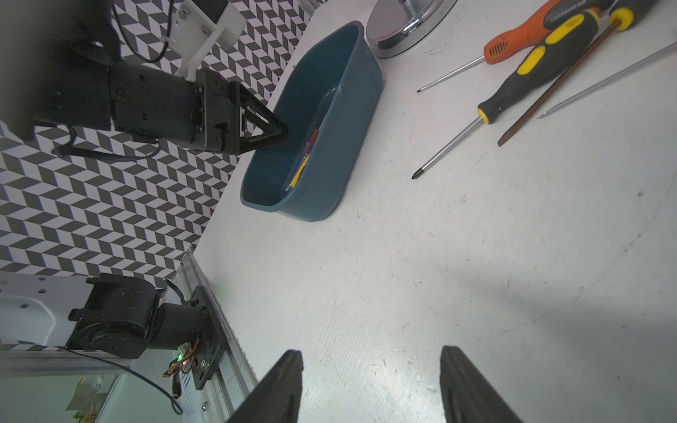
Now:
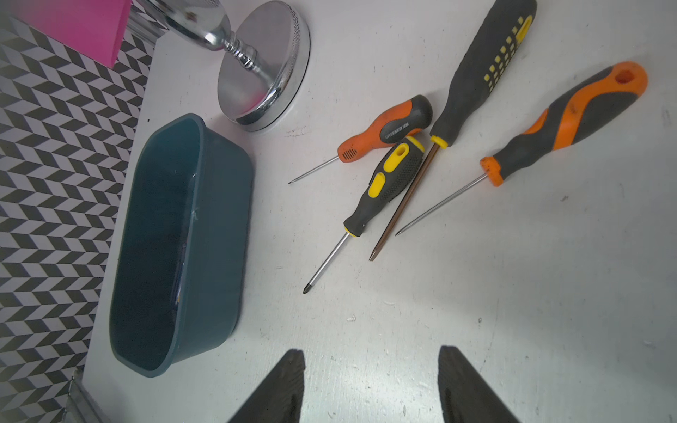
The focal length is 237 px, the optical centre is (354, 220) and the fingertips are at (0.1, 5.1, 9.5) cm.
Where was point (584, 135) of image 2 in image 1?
out of view
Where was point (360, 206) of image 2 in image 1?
[502, 87]
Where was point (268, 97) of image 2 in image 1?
[409, 25]
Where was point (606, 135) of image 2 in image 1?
out of view
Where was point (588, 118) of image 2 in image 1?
out of view
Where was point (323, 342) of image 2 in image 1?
[423, 220]
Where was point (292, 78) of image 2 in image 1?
[439, 8]
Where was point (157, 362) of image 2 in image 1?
[273, 202]
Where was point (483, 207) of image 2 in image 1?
[669, 80]
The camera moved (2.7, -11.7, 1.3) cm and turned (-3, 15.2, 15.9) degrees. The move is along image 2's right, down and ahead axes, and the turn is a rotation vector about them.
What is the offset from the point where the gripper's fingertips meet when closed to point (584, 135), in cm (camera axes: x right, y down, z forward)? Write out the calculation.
Match in image 1: out of view, so can't triangulate
Depth by eye ≈ 12.3 cm
Right of the camera ≈ 11.9 cm
Down from the camera ≈ -4.2 cm
Offset = (right, down, depth) - fingertips = (11.9, -4.2, 12.3) - (0.1, 5.1, 9.5) = (11.8, -9.3, 2.8) cm
Is that point where the fingertips would close? no
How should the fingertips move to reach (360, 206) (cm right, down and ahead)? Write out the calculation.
Match in image 1: (502, 87)
Lens distortion: small
Corrected for the turn = (502, 87) rotated by (3, -15.2, -15.9) degrees = (391, 59)
Disparity in y = 59 - 206 = -147 px
Pixels from centre = 59 - 220 = -161 px
Depth = (focal length × move down - pixels from centre × move ahead) / disparity = (237 × (-11.7) - (-161) × 1.3) / (-147) = (-2772.9 - (-209.3)) / (-147) = -2563.6 / (-147) = 17.4 cm
Right of the camera = (x - centre x) × depth / focal length = (360 - 354) × 17.4 / 237 = 0.4 cm
Down from the camera = (y - centre y) × depth / focal length = (206 - 220) × 17.4 / 237 = -1.0 cm
Offset = (right, down, depth) - fingertips = (0.4, -1.0, 17.4) - (0.1, 5.1, 9.5) = (0.3, -6.1, 7.9) cm
Is that point where the fingertips would close? no
